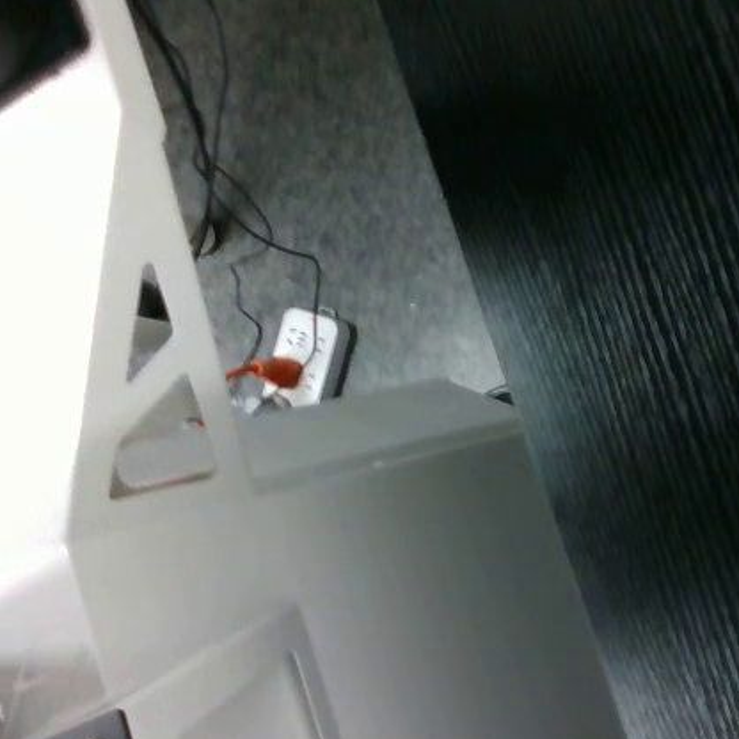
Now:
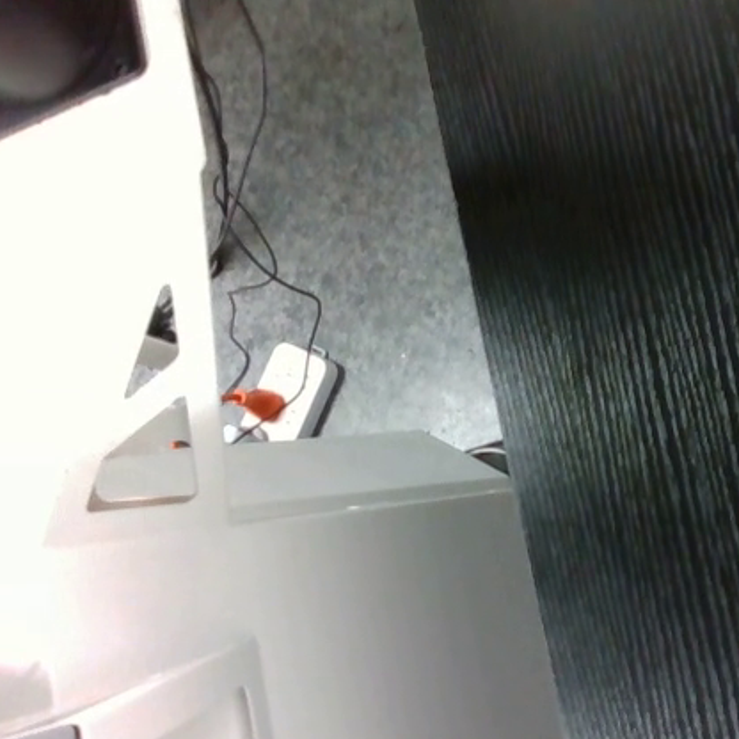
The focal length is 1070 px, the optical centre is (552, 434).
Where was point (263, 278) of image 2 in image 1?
[261, 245]
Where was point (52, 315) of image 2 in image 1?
[40, 310]
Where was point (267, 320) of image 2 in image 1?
[272, 288]
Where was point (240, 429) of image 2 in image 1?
[261, 398]
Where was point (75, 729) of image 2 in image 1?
[120, 713]
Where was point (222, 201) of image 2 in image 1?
[205, 173]
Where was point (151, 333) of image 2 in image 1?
[145, 313]
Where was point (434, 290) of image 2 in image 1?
[433, 235]
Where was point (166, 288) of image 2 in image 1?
[148, 266]
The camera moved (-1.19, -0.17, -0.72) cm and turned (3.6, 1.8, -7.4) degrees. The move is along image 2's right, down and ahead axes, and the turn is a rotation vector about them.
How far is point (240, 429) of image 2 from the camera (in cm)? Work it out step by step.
Same point in image 1: (261, 398)
Lens distortion: small
With the camera's turn undone = (261, 398) rotated by (-3.6, -1.8, 7.4) degrees = (228, 425)
Shift in x = 228 - 240 = -12 px
Pixels from centre = 228 - 552 = -324 px
Depth = (focal length * move right - pixels from centre * move ahead) / shift = (1070 * (-1.19) - (-324) * (-0.72)) / (-12) = (-1273.3 - 233.28) / (-12) = -1506.58 / (-12) = 125.5 cm
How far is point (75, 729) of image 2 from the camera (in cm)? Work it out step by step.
Same point in image 1: (120, 713)
Lens distortion: small
With the camera's turn undone = (120, 713) rotated by (-3.6, -1.8, 7.4) degrees = (35, 728)
Shift in x = 35 - 75 = -40 px
Pixels from centre = 35 - 552 = -517 px
Depth = (focal length * move right - pixels from centre * move ahead) / shift = (1070 * (-1.19) - (-517) * (-0.72)) / (-40) = (-1273.3 - 372.24) / (-40) = -1645.54 / (-40) = 41.1 cm
